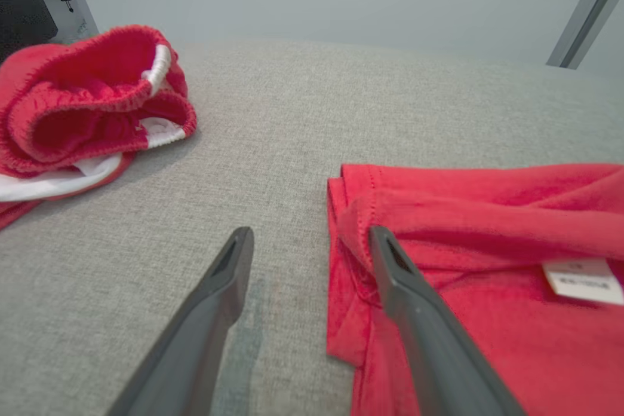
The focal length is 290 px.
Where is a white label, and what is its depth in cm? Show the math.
Location: (580, 277)
Edges: (545, 272), (618, 283)
Size in pixels = sqrt((618 - 545)^2 + (283 - 272)^2) = 74 px
Actual size: about 2.9 cm
Distance = focal length * actual size / size in pixels = 290 * 2.9 / 74 = 11.4 cm
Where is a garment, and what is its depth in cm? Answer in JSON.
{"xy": [81, 103], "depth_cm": 12.5}
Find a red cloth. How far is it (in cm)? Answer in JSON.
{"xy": [588, 358], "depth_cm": 10.1}
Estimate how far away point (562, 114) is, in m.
0.209
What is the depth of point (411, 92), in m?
0.228
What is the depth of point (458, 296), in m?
0.117
